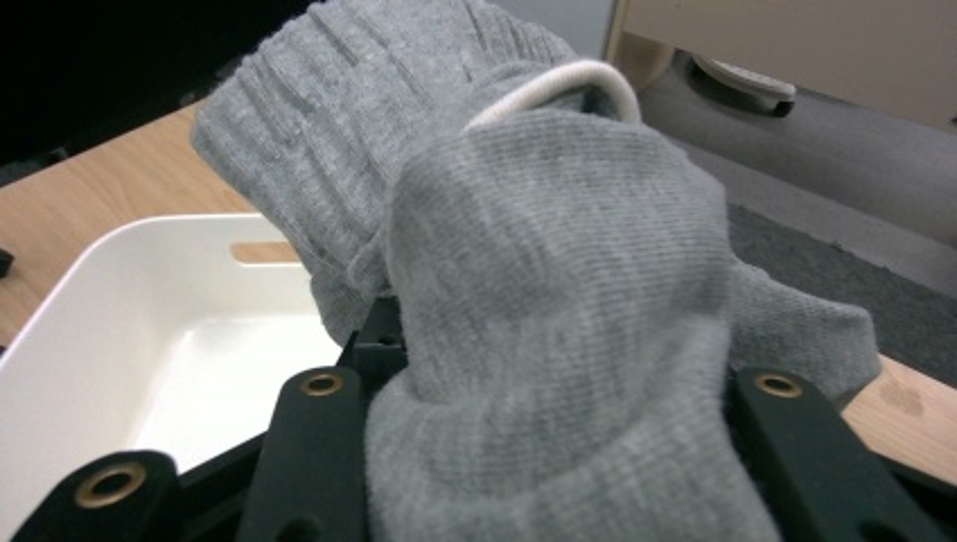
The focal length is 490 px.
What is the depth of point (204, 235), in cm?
30.3
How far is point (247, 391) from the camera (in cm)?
32.0
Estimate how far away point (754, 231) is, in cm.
128.9
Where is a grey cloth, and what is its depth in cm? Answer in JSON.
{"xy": [536, 222], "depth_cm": 6.7}
